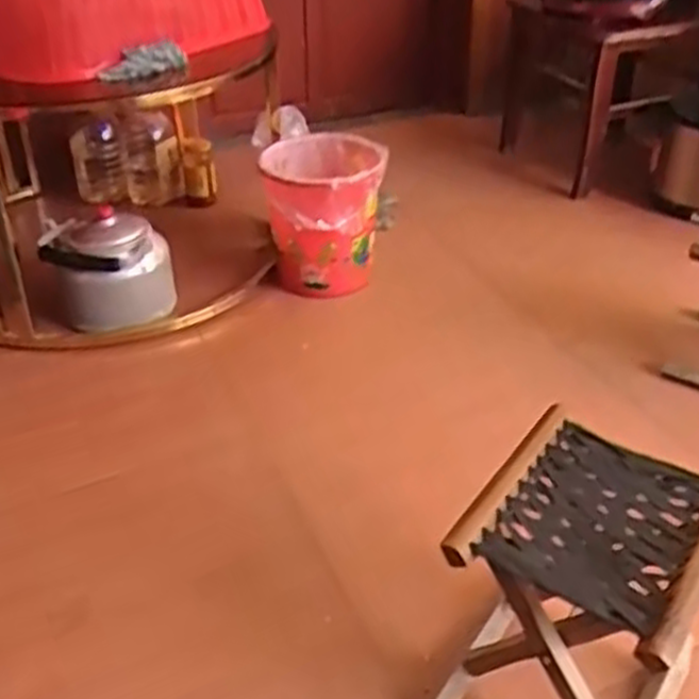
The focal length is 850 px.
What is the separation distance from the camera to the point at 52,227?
153.2cm

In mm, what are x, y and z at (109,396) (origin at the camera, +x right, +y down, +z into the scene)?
(-394, 77, 1401)

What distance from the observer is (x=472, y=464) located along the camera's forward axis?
127.8 centimetres

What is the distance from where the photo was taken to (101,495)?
48.39 inches

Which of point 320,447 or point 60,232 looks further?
point 60,232

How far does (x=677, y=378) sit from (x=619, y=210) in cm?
66.2

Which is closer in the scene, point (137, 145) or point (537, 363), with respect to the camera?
point (537, 363)

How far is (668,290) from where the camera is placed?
161.6cm

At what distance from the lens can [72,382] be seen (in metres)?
1.463

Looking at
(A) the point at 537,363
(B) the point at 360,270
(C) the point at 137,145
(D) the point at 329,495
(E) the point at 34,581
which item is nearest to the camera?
(E) the point at 34,581

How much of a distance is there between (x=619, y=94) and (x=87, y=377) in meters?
1.548

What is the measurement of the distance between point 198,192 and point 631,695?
1.397 metres

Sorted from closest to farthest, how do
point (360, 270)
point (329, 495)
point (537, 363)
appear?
point (329, 495), point (537, 363), point (360, 270)

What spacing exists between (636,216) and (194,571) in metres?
1.319

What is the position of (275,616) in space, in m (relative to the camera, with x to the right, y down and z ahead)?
(-0.091, 0.327, 1.054)

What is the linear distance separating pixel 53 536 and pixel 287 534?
311mm

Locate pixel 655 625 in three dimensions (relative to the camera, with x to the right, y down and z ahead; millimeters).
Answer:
(268, 241, 754)

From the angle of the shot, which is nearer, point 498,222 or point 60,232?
point 60,232

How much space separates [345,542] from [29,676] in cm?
41.5

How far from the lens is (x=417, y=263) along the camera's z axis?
168.8 centimetres

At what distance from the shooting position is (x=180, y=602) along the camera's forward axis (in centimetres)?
106.1

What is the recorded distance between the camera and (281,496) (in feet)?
4.047

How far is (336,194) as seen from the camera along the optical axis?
59.67 inches
